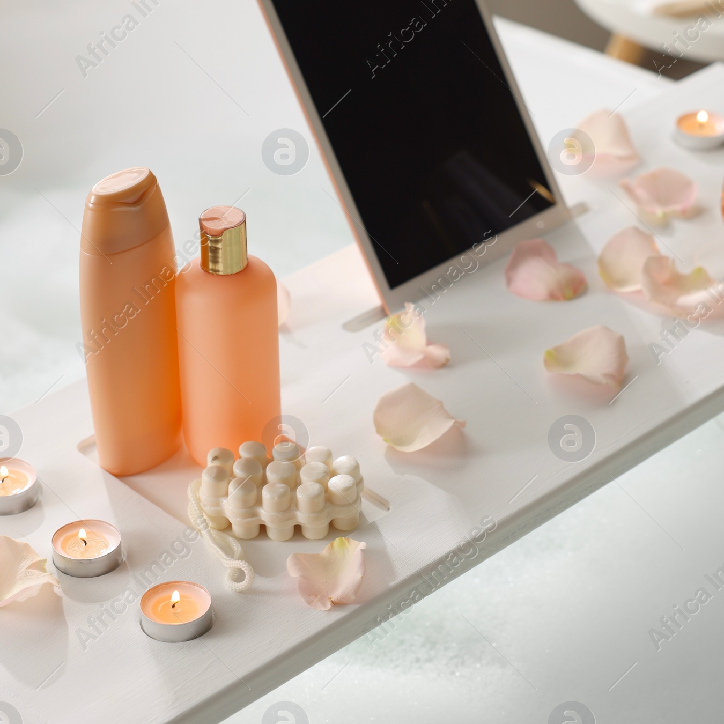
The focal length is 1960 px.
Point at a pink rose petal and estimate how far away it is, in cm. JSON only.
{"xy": [412, 418], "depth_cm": 106.9}
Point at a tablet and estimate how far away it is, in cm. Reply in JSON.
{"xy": [409, 94], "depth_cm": 118.9}
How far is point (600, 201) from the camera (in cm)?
126.2
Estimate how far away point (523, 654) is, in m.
1.169
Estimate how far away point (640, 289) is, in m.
1.172
